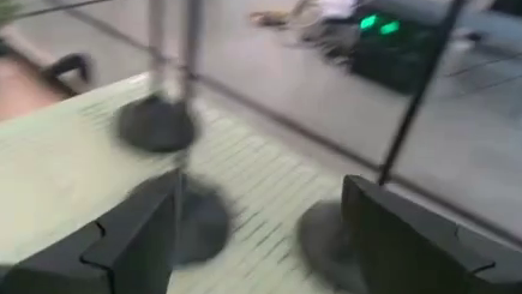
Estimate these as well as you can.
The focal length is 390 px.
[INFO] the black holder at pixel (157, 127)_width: 57mm
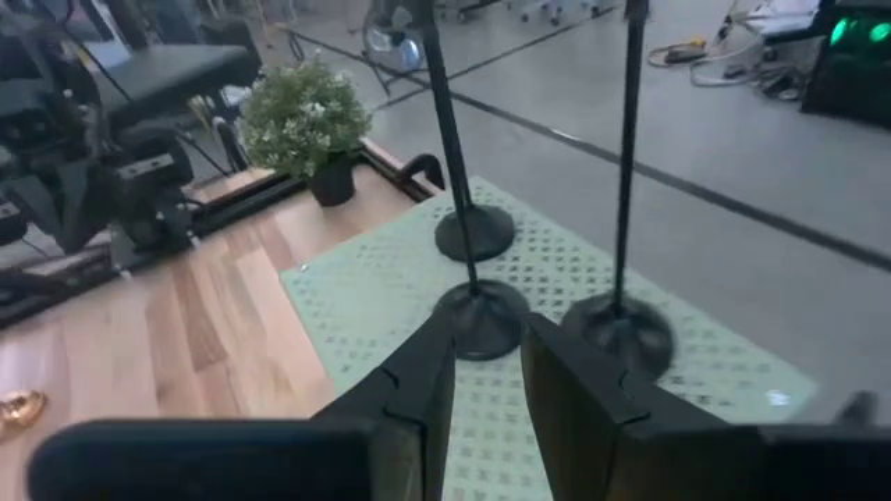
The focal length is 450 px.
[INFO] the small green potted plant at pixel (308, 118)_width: 155mm
